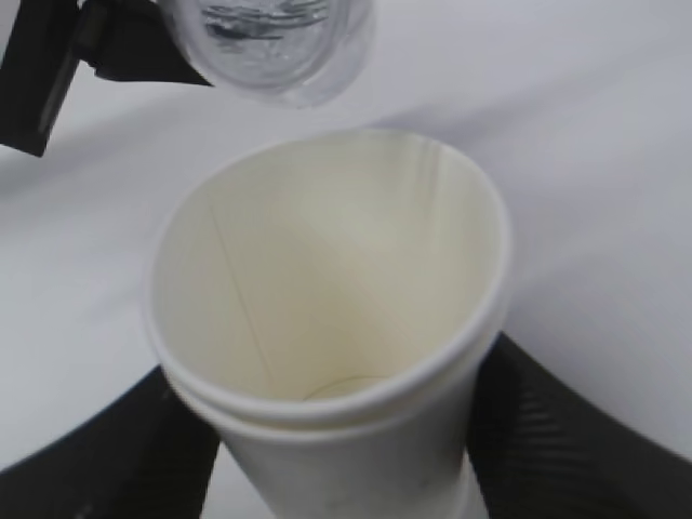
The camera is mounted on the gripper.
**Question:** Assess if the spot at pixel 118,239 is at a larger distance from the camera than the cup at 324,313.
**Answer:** Yes

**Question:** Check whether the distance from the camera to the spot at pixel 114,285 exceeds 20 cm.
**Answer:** Yes

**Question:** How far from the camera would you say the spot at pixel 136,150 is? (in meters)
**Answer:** 0.37

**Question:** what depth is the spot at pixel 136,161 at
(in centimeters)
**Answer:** 36

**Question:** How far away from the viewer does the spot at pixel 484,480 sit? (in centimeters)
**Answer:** 10

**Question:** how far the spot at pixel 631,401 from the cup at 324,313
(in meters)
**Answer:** 0.10

